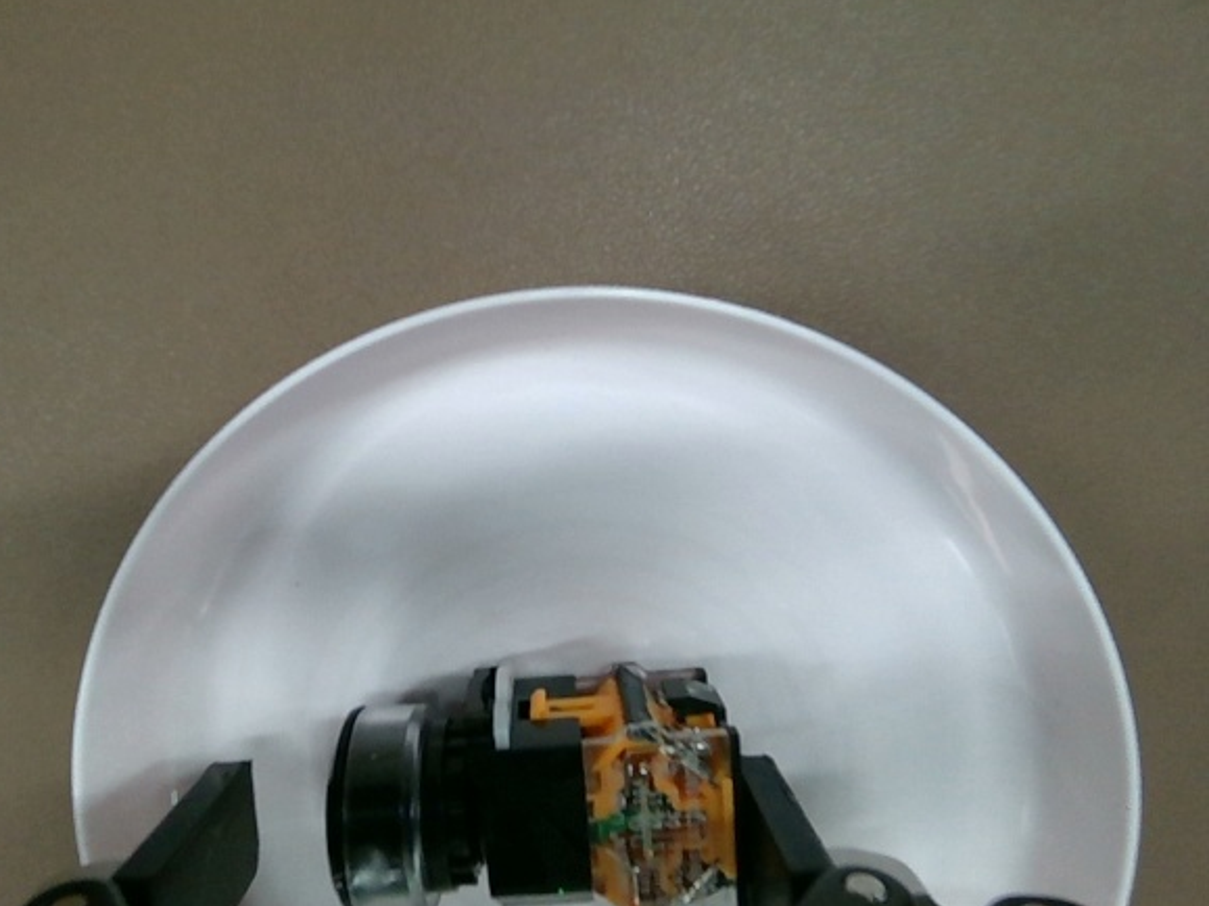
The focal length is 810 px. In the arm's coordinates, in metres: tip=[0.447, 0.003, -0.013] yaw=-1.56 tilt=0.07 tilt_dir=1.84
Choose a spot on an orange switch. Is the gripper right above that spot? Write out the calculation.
Orange switch: pixel (562, 800)
Where the gripper would land: (492, 773)
Offset right in the image ≈ 0.016 m
Offset up in the image ≈ 0.012 m (measured in the arm's xy plane; from this camera angle, the point appears below the landing spot)
Image right, in the arm's axes = (cos(yaw), sin(yaw)) = (cos(-1.56), sin(-1.56)) = (0.011, -1.000)
Image up, in the arm's axes = (-sin(yaw), cos(yaw)) = (1.000, 0.011)
Move = offset right × image right + offset up × image up = 0.016 × (0.011, -1.000) + 0.012 × (1.000, 0.011) = (0.012, -0.016) m
New position = tip + move = (0.447, 0.003) + (0.012, -0.016) = (0.459, -0.013) m
Length of the move = √(0.012² + (-0.016)²) = 0.02000 m
Lined up (within 0.02 m)? 0.02000 ≥ 0.02, so no
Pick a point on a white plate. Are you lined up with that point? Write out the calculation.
White plate: pixel (604, 437)
Where the gripper would land: (492, 773)
Offset right in the image ≈ 0.023 m
Offset up in the image ≈ 0.069 m
Image right, in the arm's axes = (cos(yaw), sin(yaw)) = (cos(-1.56), sin(-1.56)) = (0.011, -1.000)
Image up, in the arm's axes = (-sin(yaw), cos(yaw)) = (1.000, 0.011)
Move = offset right × image right + offset up × image up = 0.023 × (0.011, -1.000) + 0.069 × (1.000, 0.011) = (0.069, -0.022) m
New position = tip + move = (0.447, 0.003) + (0.069, -0.022) = (0.516, -0.019) m
Length of the move = √(0.069² + (-0.022)²) = 0.072 m
Lined up (within 0.02 m)? 0.072 ≥ 0.02, so no
